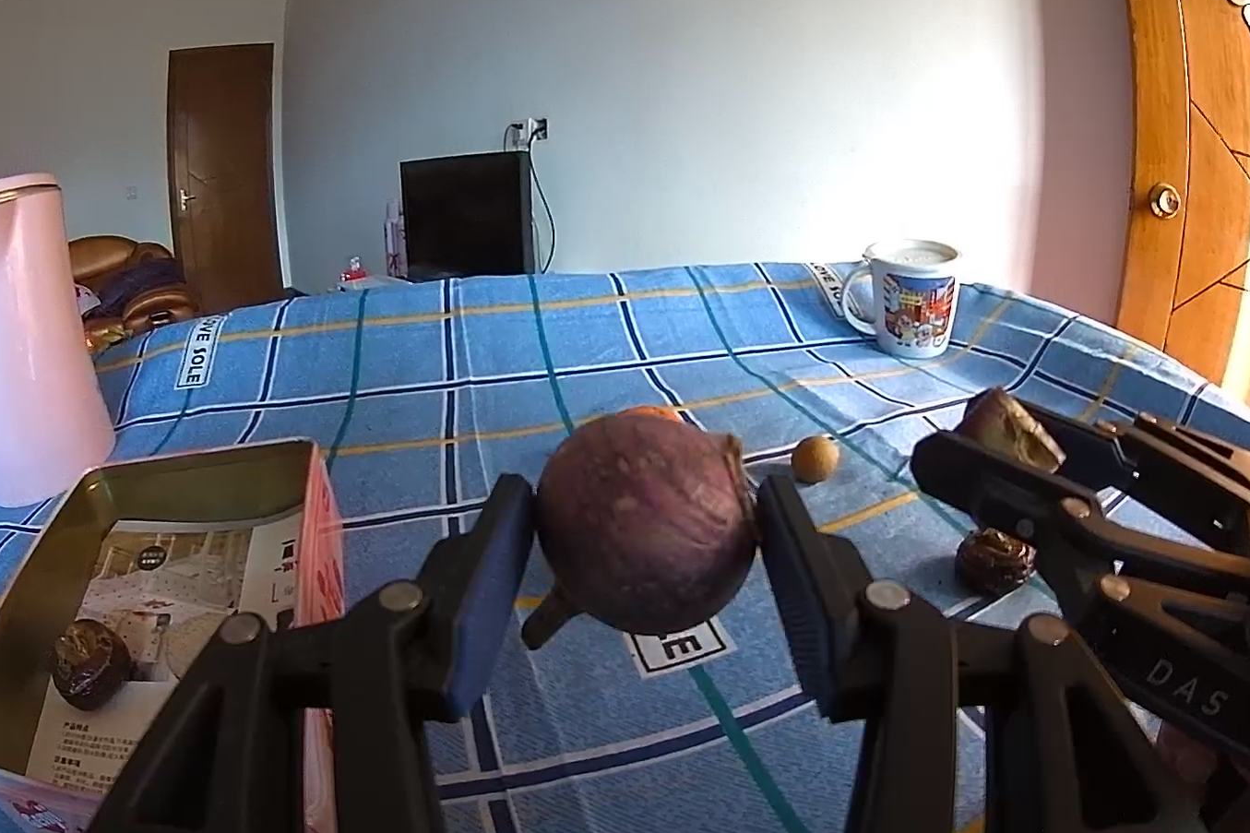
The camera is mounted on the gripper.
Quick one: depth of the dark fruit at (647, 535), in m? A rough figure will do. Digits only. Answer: 0.10
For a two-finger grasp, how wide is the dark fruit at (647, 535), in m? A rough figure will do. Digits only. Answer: 0.04
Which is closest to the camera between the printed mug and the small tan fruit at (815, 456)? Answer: small tan fruit
